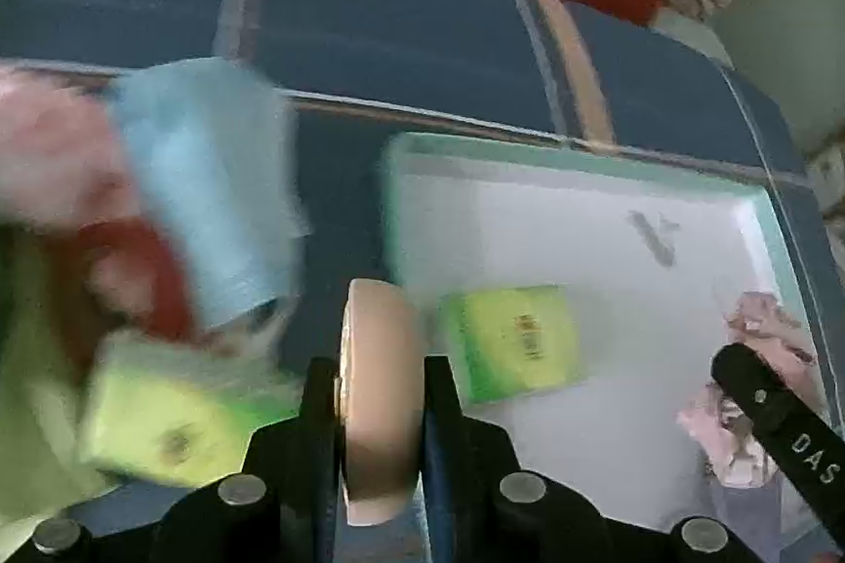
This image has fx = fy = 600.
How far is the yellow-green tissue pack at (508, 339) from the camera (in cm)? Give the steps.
Physical size ≈ 4.5 cm
Edges: (498, 289), (520, 395)
Apparent size = √((520 − 498)² + (395 − 289)²) = 108 px
Distance from the camera = focal length × physical size / apparent size = 600 × 4.5 / 108 = 25.0 cm
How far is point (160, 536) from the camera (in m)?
0.064
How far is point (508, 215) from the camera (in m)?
0.296
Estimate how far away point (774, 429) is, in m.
0.135
